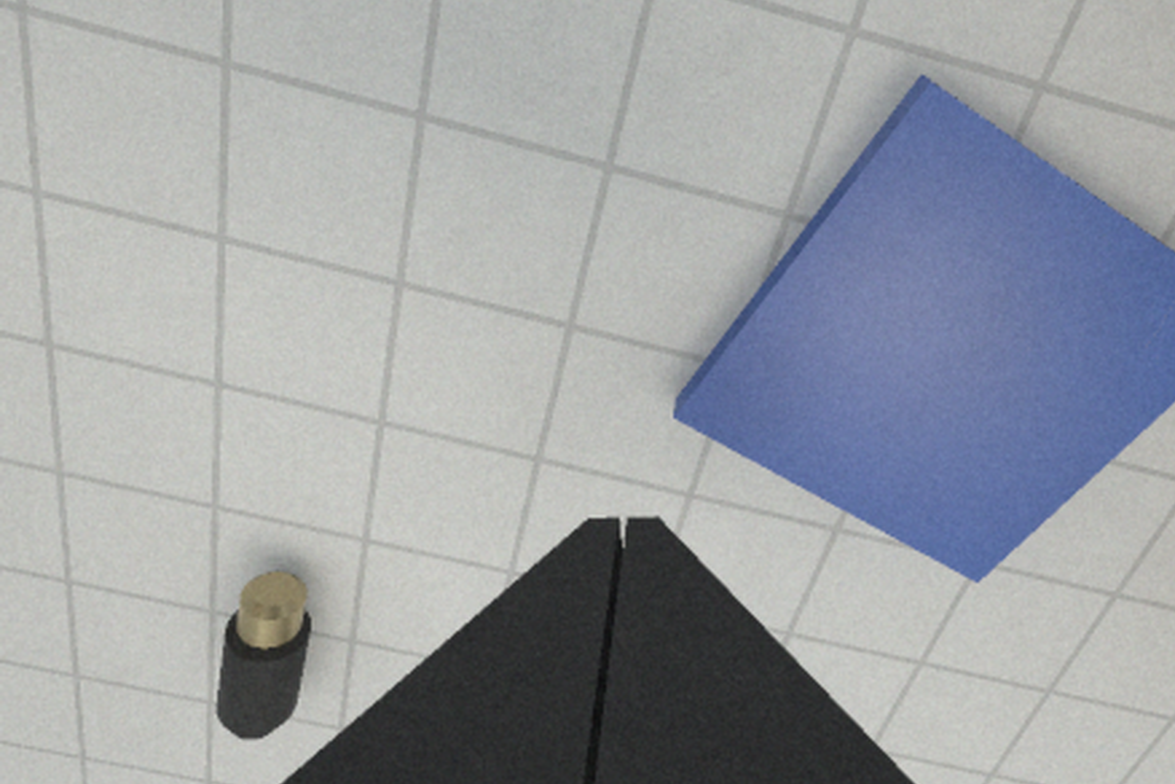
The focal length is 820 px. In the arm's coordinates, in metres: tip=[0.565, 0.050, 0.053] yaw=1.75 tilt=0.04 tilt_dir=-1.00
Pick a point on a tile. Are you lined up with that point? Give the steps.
Tile: pixel (959, 339)
Going straight down, the gripper lands at: (653, 338)
Offset right in the picture ≈ 0.063 m
Offset up in the picture ≈ 0.003 m
Picture right, in the arm's axes = (cos(yaw), sin(yaw)) = (cos(1.75), sin(1.75)) = (-0.178, 0.984)
Picture up, in the arm's axes = (-sin(yaw), cos(yaw)) = (-0.984, -0.178)
Move = offset right × picture right + offset up × picture up = 0.063 × (-0.178, 0.984) + 0.003 × (-0.984, -0.178) = (-0.014, 0.061) m
Target = tip + move = (0.565, 0.050) + (-0.014, 0.061) = (0.551, 0.111) m
Length of the move = √((-0.014)² + 0.061²) = 0.063 m
Lined up (within 0.02 m)? 0.063 ≥ 0.02, so no
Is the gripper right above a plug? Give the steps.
Plug: pixel (264, 656)
Going straight down, the gripper lands at: (653, 338)
Offset right in the picture ≈ -0.095 m
Offset up in the picture ≈ -0.075 m
Picture right, in the arm's axes = (cos(yaw), sin(yaw)) = (cos(1.75), sin(1.75)) = (-0.178, 0.984)
Picture up, in the arm's axes = (-sin(yaw), cos(yaw)) = (-0.984, -0.178)
Move = offset right × picture right + offset up × picture up = -0.095 × (-0.178, 0.984) + (-0.075) × (-0.984, -0.178) = (0.091, -0.080) m
Target = tip + move = (0.565, 0.050) + (0.091, -0.080) = (0.656, -0.030) m
Length of the move = √(0.091² + (-0.080)²) = 0.121 m
Lined up (within 0.02 m)? 0.121 ≥ 0.02, so no
